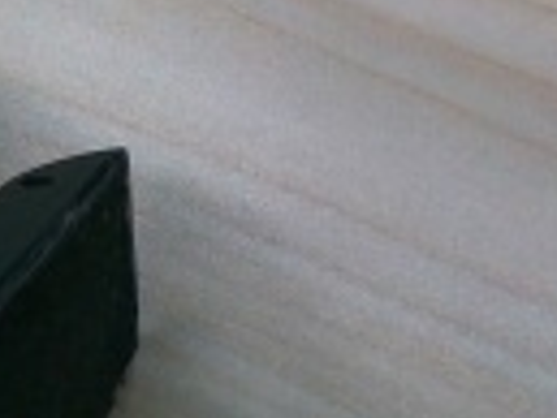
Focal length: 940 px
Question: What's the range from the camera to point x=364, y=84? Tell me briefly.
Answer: The camera is 121 millimetres from point x=364, y=84.

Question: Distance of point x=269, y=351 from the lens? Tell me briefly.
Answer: Estimated at 108 millimetres.

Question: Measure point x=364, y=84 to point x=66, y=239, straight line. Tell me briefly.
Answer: Close to 56 millimetres.

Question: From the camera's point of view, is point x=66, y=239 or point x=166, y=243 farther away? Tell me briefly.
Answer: Point x=166, y=243 is farther.

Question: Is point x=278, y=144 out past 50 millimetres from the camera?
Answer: yes

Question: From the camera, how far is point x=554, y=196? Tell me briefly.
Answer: Somewhere near 112 millimetres.

